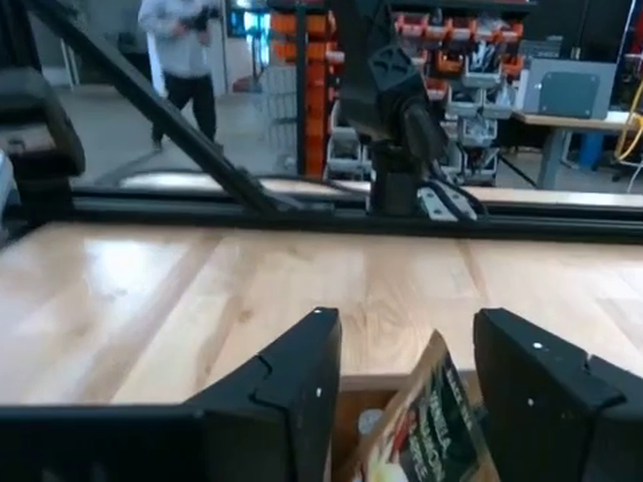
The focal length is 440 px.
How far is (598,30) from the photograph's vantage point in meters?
3.308

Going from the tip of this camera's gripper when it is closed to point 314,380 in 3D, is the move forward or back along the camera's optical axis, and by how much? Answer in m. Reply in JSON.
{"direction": "back", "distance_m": 0.031}

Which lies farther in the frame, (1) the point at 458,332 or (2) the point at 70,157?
(2) the point at 70,157

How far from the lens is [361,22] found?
37.3 cm

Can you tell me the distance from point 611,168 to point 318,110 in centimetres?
248.9

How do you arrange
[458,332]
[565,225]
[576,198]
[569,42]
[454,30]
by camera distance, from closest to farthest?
[458,332] → [565,225] → [576,198] → [454,30] → [569,42]

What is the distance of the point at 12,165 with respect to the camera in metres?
0.431

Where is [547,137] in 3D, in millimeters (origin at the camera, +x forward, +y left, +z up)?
(1937, -1044, 480)

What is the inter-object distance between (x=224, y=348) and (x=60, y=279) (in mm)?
167

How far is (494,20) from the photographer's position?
163.9 centimetres

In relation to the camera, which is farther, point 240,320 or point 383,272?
point 383,272

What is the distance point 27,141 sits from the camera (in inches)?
16.79

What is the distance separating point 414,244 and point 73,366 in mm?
289

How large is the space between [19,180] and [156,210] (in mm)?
122

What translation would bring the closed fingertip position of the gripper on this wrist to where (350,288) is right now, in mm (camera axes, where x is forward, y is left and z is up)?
(241, -2, -18)

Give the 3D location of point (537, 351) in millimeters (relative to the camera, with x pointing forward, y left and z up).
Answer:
(75, -39, -20)

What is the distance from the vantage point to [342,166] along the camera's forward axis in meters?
1.949

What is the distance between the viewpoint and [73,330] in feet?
0.988

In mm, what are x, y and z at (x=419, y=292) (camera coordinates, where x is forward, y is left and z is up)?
(344, -79, -41)

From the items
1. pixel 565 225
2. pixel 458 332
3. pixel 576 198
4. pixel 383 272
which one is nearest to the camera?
pixel 458 332

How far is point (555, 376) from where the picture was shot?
66 millimetres

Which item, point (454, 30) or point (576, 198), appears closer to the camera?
point (576, 198)

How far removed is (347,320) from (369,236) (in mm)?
144

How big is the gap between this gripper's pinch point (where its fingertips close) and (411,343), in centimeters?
18.8

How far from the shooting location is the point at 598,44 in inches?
131.69

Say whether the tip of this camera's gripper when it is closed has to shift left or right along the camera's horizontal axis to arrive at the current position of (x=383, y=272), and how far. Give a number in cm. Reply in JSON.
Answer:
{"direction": "right", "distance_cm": 3.3}

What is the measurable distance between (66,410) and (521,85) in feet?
6.540
